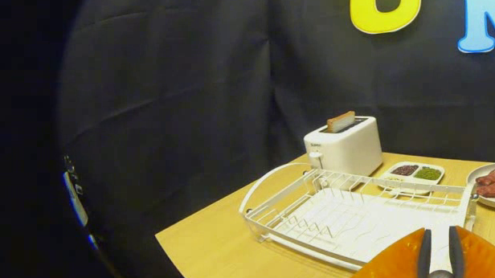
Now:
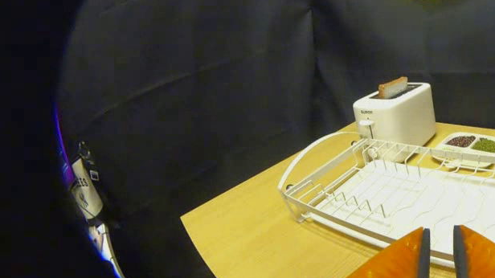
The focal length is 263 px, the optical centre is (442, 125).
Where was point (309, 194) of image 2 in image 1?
[267, 217]
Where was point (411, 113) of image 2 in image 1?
[357, 146]
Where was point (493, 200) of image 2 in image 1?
[428, 223]
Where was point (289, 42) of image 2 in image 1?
[248, 71]
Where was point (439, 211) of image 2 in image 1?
[379, 232]
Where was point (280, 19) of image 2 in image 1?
[240, 49]
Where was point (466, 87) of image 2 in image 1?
[410, 120]
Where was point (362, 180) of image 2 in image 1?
[313, 205]
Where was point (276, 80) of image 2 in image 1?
[235, 108]
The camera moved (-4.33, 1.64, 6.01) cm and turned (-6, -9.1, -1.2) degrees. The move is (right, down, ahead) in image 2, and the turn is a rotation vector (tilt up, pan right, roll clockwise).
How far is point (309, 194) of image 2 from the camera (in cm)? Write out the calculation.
Match in image 1: (267, 217)
Lens distortion: too large to triangulate
Depth ≈ 47.8 cm
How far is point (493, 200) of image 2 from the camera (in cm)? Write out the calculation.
Match in image 1: (428, 223)
Lens distortion: too large to triangulate
Depth ≈ 44.3 cm
